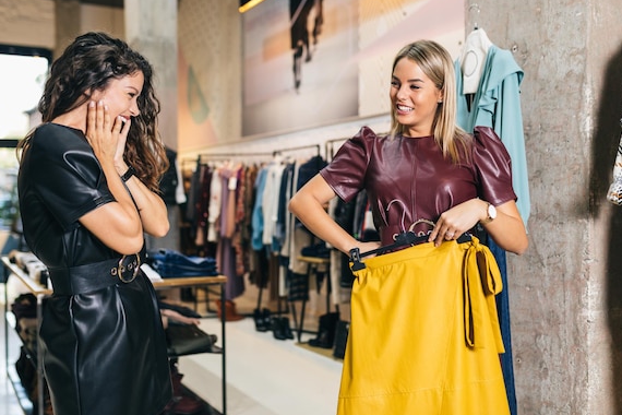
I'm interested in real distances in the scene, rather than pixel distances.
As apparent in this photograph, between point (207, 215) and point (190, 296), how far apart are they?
120 centimetres

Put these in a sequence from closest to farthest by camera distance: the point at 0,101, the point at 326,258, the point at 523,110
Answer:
the point at 523,110, the point at 326,258, the point at 0,101

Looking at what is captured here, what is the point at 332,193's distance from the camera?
2.10m

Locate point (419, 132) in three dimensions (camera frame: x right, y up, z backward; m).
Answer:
(0.33, 0.23, -2.01)

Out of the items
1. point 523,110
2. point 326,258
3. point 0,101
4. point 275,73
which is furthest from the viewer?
point 0,101

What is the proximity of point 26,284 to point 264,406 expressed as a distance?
5.22 feet

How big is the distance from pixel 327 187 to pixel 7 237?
8.30 m

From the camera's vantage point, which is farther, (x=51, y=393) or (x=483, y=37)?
(x=483, y=37)

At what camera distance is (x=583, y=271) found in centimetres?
251

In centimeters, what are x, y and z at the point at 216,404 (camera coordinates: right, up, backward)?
(-60, -124, -417)

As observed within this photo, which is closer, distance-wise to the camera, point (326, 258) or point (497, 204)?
point (497, 204)

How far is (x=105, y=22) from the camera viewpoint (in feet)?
39.6

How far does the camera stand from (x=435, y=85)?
1947 millimetres

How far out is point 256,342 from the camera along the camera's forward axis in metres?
5.99

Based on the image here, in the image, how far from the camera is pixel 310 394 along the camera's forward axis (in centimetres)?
437

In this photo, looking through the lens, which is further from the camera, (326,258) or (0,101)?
(0,101)

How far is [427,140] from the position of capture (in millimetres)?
1983

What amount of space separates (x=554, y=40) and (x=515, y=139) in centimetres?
42

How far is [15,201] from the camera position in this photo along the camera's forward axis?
11.4 m

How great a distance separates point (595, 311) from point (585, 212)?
38 centimetres

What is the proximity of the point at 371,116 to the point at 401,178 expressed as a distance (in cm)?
381

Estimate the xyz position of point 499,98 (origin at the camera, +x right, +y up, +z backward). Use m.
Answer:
(0.74, 0.43, -2.61)

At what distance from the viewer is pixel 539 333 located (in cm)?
267
